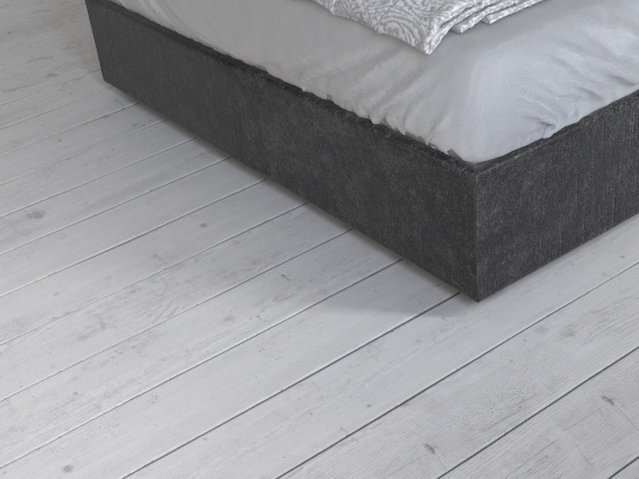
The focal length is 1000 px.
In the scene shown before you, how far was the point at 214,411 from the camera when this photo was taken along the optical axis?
180 cm

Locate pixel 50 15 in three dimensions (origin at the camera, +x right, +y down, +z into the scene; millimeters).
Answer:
(-1043, -869, 3825)

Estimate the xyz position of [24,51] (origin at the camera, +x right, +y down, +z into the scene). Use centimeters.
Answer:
(-105, -67, 352)

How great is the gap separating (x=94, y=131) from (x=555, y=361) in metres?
1.60

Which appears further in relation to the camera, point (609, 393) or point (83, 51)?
point (83, 51)

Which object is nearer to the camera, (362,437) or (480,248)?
(362,437)

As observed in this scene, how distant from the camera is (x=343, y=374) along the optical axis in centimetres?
186

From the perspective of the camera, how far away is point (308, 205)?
2.39m

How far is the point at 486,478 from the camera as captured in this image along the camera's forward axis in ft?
5.27

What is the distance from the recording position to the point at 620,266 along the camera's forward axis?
206 cm

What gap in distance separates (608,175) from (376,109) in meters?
0.49

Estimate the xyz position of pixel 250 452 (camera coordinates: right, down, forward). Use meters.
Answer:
(-0.12, 0.36, 1.71)

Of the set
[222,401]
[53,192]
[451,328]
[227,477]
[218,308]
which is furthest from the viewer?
[53,192]

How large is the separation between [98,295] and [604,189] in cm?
108

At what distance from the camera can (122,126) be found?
2.89 meters

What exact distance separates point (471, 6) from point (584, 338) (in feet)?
2.10

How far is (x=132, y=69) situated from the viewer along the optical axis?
2.87m

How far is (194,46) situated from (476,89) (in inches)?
37.9

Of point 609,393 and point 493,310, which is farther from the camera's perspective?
point 493,310

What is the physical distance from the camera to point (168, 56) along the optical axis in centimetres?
263

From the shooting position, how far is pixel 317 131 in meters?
2.17

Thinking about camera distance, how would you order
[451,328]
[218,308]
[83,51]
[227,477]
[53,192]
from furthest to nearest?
[83,51] → [53,192] → [218,308] → [451,328] → [227,477]

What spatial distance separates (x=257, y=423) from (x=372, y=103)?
0.66 m
